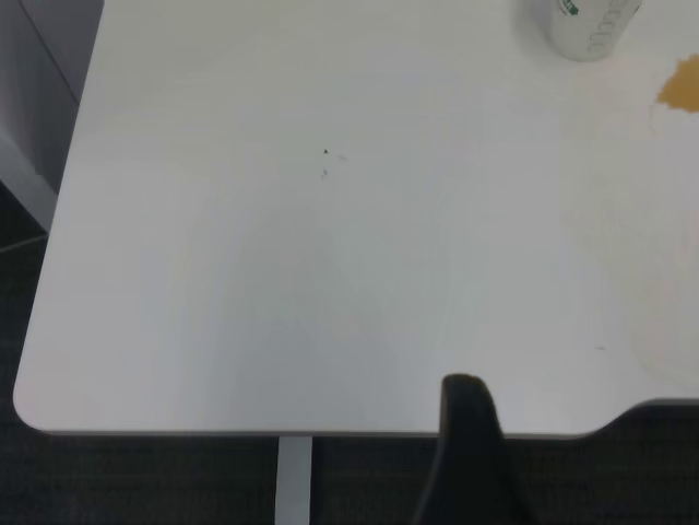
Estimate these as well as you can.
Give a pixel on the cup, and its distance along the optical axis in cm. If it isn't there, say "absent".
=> (583, 27), 57 cm
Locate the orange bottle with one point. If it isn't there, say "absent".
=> absent
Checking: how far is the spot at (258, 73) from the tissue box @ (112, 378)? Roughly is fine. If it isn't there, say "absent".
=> absent
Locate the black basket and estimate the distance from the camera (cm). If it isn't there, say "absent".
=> absent
